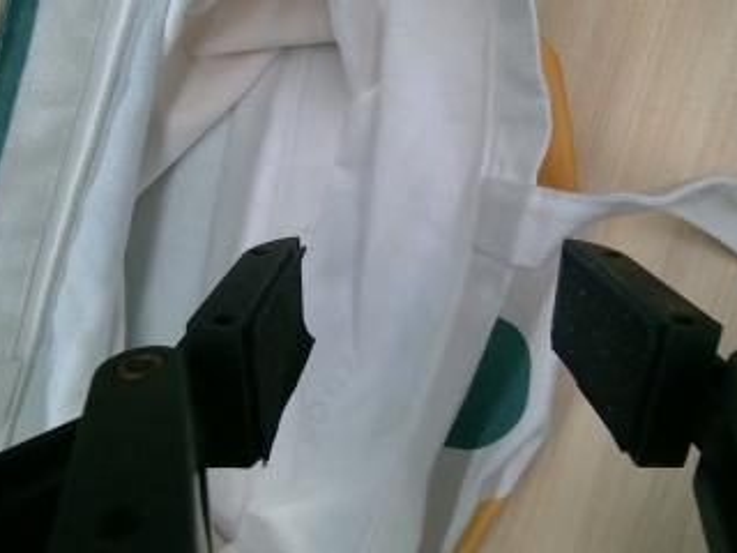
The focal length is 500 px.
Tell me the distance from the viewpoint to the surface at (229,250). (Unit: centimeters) Roughly 23.5 cm from the viewpoint.
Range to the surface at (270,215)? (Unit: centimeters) Somewhere near 23.1 cm.
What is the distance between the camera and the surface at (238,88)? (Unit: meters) Its depth is about 0.231 m.
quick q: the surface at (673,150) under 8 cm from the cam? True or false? false
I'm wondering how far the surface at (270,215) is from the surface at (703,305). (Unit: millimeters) Roughly 189 mm in a straight line.
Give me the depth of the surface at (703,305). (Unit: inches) Close to 7.7 in.
